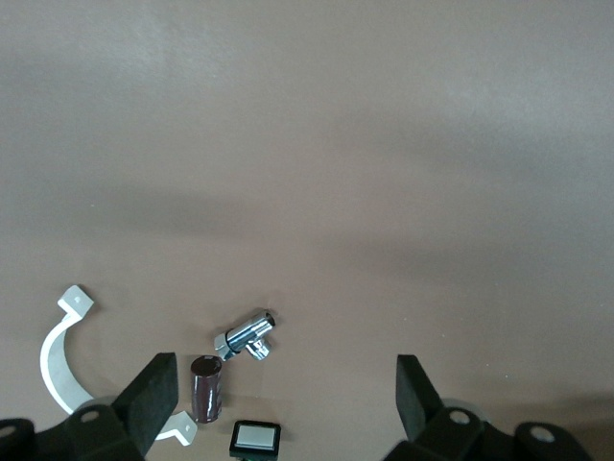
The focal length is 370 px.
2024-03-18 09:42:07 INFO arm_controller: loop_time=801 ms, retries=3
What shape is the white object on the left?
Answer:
A curved arc with flat ends
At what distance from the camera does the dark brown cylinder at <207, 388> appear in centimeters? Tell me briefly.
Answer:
About 35 cm.
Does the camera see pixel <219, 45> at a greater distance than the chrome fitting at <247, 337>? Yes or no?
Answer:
no
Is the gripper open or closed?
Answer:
Open
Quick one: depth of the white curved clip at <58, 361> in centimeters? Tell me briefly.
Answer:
Somewhere near 37 cm.
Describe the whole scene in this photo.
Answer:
A few small objects lie on a plain greyish-beige surface near the bottom of the view: a white curved bracket, a shiny chrome fitting, a dark brown cylinder and a small black item with a pale rectangular top. Two black gripper fingers reach in from the bottom edge, and the rest of the surface is empty.
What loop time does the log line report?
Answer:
801 ms
